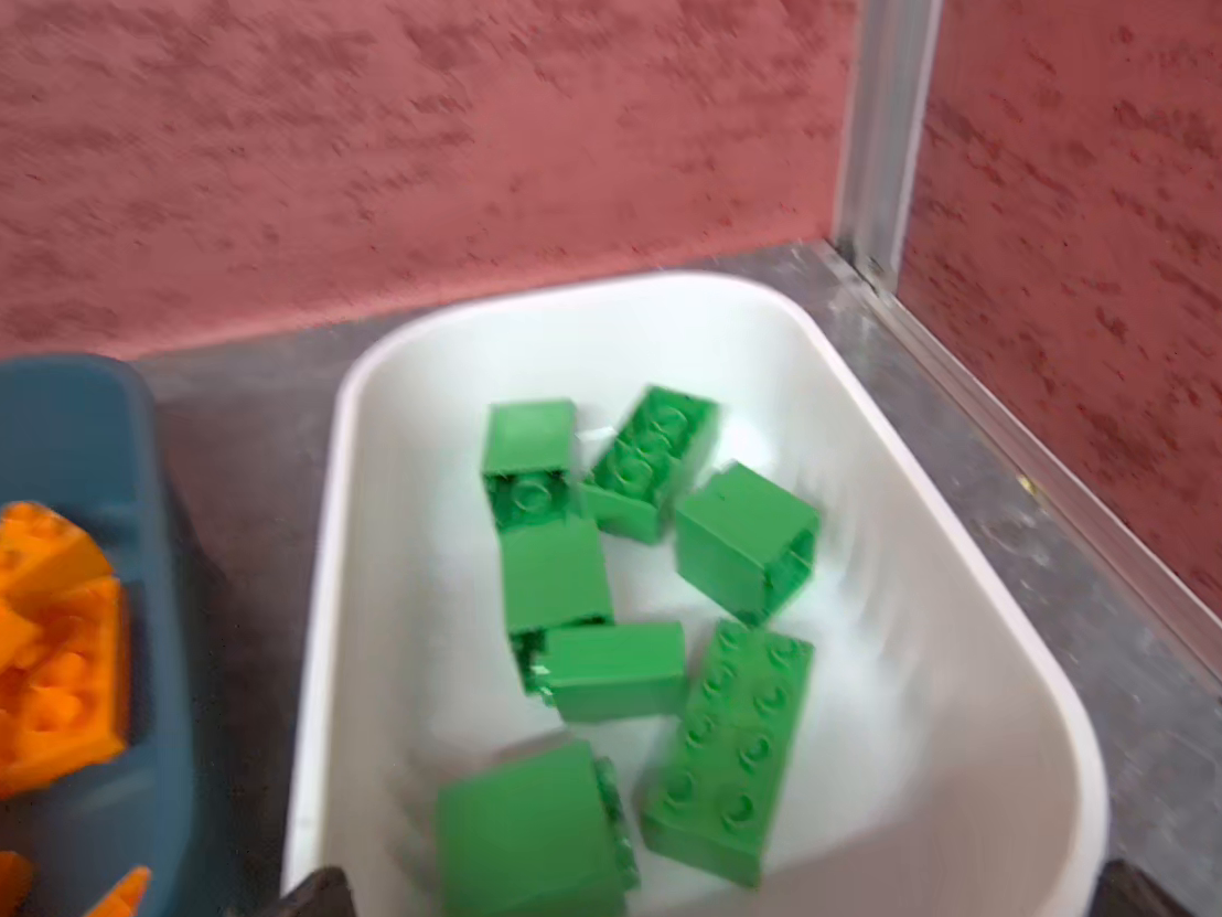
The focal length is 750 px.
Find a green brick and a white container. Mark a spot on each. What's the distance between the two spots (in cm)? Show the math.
Green brick: pixel (709, 810), depth ≈ 19.2 cm
White container: pixel (936, 838), depth ≈ 20.3 cm
Difference across the image ≈ 6.3 cm
Depth difference = 20.3 − 19.2 = 1.1 cm
Straight-line distance = √(difference across the image² + depth difference²) = √(6.3² + 1.1²) = 6.4 cm
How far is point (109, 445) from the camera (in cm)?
27.2
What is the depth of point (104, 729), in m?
0.216
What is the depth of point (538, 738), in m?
0.228
